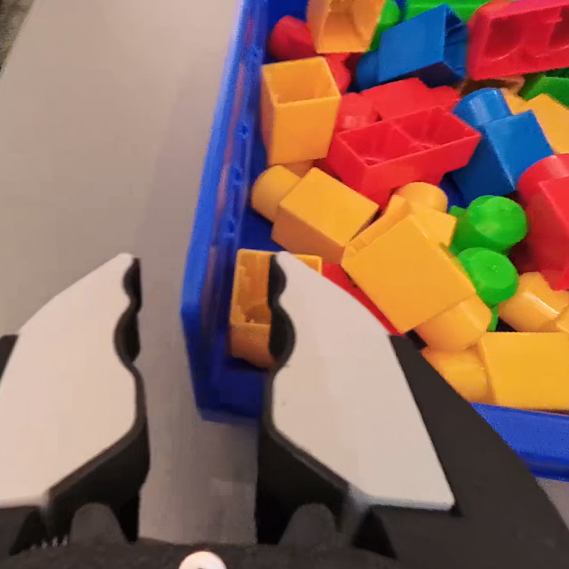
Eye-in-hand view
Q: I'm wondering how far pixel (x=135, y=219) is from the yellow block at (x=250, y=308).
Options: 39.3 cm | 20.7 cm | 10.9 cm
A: 10.9 cm
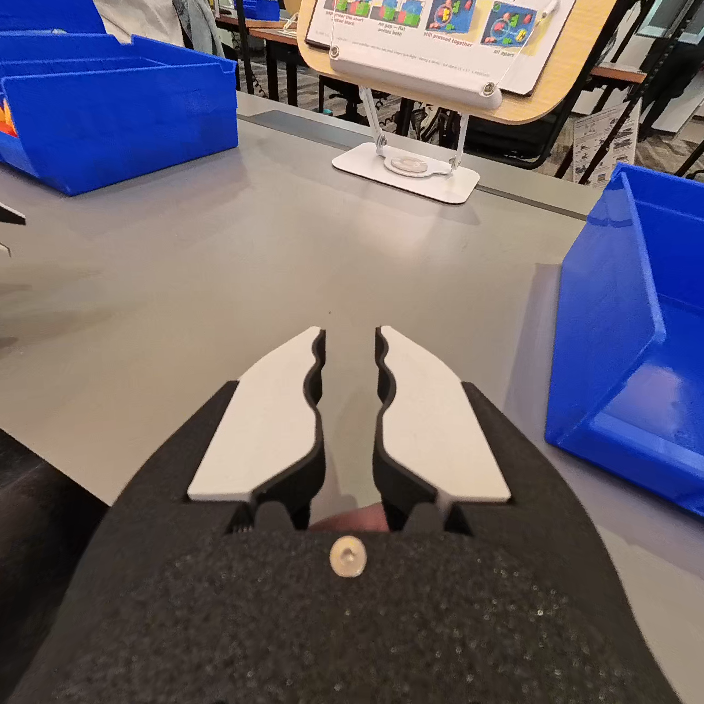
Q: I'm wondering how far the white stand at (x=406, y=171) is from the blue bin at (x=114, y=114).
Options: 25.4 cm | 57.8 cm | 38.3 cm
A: 38.3 cm
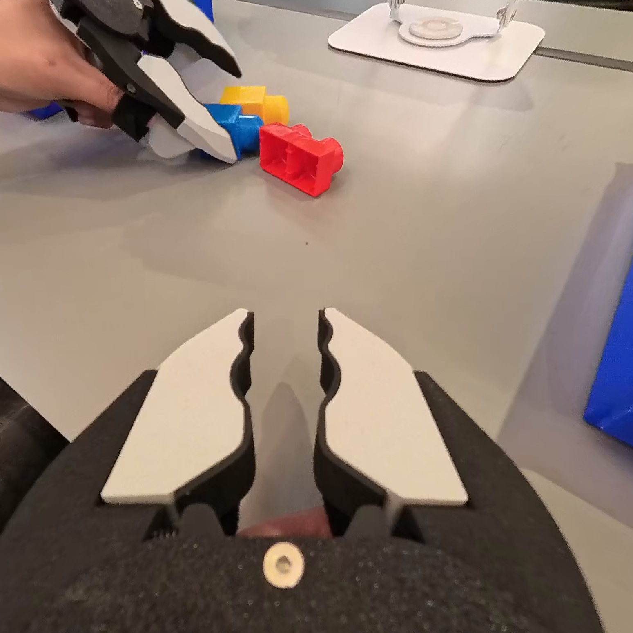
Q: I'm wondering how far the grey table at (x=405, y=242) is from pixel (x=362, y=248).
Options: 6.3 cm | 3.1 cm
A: 3.1 cm
